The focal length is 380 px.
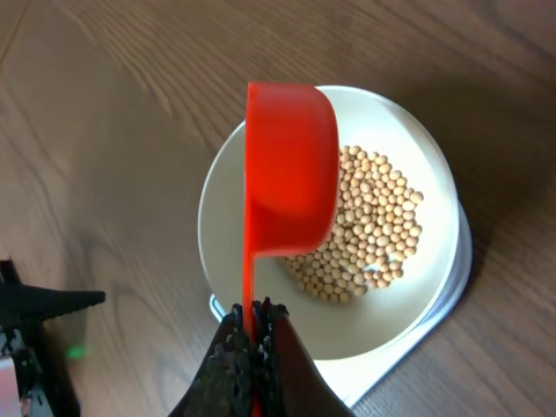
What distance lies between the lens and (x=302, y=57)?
36.5cm

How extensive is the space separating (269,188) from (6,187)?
732 millimetres

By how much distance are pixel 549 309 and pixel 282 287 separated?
173mm

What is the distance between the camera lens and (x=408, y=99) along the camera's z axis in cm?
31.3

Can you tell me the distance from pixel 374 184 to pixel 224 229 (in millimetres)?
113

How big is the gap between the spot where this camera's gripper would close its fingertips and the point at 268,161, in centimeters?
4.7

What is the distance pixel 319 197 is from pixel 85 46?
2.000 ft

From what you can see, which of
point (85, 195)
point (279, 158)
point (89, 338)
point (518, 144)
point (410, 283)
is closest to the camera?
point (279, 158)

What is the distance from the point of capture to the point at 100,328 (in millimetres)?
465

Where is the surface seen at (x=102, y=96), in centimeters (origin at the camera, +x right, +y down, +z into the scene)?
(-25.3, -16.1, 51.9)

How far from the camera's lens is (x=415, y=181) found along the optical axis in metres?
0.256

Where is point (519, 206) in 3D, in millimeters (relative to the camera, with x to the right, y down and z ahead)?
(163, -1, 269)

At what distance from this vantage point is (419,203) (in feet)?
0.844

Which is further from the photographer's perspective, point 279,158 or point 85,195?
point 85,195

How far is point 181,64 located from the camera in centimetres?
44.7

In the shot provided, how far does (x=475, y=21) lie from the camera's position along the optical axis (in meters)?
0.295

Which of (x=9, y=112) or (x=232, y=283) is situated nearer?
(x=232, y=283)

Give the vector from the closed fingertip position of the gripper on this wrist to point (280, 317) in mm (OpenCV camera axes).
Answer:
(9, -10, -11)

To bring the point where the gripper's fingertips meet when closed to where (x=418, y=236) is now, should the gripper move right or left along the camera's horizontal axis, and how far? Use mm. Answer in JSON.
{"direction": "right", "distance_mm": 101}

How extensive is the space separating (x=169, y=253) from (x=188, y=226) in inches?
1.59

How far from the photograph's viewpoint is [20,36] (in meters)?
0.677

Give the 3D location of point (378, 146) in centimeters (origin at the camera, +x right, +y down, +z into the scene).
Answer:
(6.6, -4.1, 25.8)

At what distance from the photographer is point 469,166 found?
11.27 inches

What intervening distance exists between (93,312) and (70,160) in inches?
9.14

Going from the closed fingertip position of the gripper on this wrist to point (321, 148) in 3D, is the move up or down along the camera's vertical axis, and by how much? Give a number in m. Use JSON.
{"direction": "up", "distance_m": 0.050}

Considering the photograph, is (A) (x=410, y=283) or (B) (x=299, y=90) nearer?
(B) (x=299, y=90)

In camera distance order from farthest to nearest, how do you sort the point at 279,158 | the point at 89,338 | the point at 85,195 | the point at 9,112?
the point at 9,112
the point at 85,195
the point at 89,338
the point at 279,158
